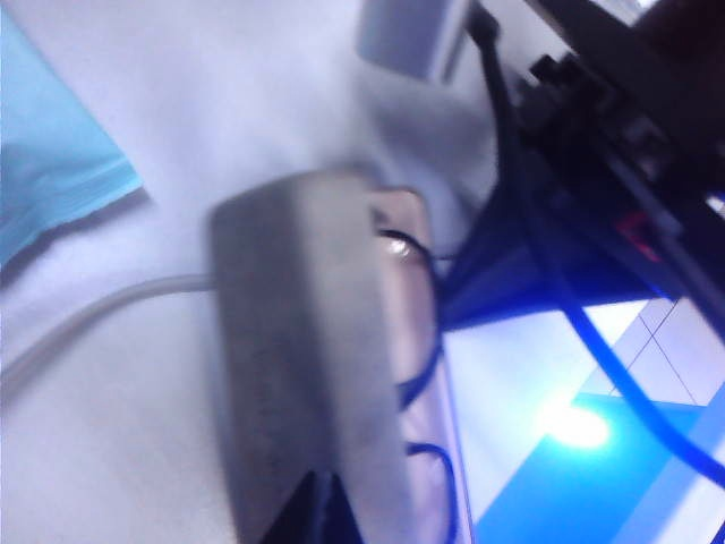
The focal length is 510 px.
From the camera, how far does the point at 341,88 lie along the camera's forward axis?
0.643 feet

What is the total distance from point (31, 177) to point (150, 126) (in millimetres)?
46

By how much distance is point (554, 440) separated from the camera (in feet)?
0.78

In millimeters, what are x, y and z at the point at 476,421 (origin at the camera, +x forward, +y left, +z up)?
(219, -44, -63)

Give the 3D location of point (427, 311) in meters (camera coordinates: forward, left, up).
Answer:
(0.182, -0.020, -0.013)

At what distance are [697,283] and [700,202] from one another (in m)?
0.02

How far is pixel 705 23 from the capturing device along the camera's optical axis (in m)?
0.13

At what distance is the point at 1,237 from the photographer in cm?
13.4

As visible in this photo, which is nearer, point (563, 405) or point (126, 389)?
point (126, 389)

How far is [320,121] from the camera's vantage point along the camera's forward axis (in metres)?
0.19

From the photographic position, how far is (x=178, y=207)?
171 millimetres

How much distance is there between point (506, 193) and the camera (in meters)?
0.17

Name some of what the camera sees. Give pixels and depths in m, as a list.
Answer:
- light-blue pack (57, 170): 0.134 m

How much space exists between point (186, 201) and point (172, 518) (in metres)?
0.10

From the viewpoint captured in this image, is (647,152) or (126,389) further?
(126,389)

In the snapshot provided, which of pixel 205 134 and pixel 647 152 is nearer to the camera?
pixel 647 152

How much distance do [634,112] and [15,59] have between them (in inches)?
6.14

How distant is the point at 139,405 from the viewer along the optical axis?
16.5 cm
